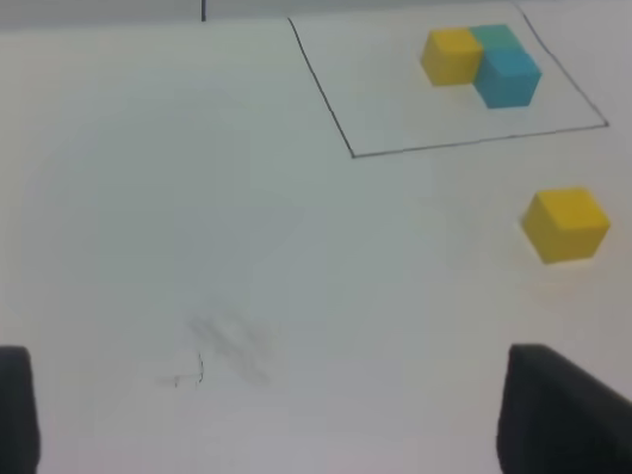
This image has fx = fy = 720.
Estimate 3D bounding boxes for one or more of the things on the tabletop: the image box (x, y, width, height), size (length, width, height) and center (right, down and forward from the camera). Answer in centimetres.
1. yellow cube: [522, 187, 89, 77], [4.5, 4.3, 2.9], [17.6, -0.9, 54.5] cm

